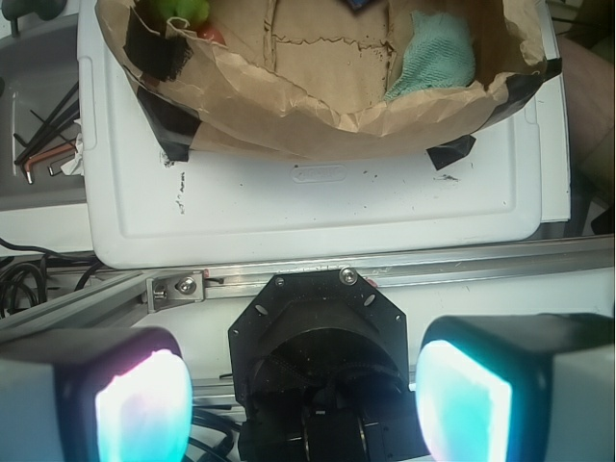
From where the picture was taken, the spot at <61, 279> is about 284 millimeters away.
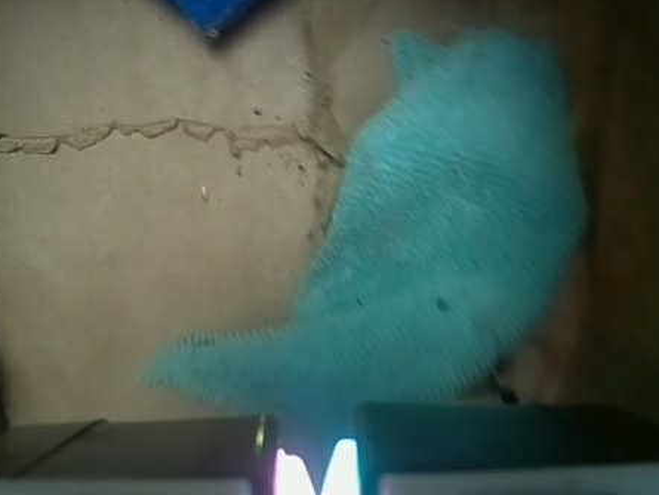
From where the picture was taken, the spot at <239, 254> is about 151 millimeters away.
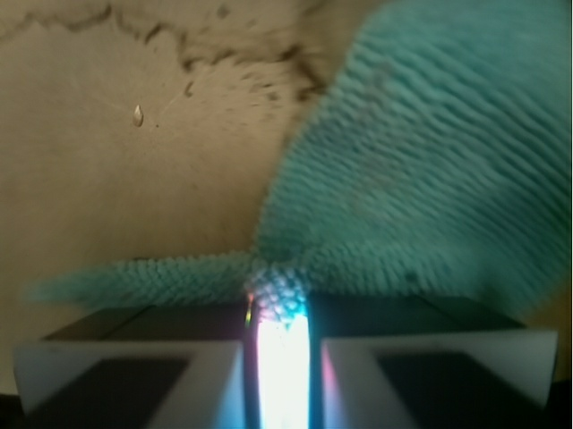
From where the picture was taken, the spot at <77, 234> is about 65 millimeters away.
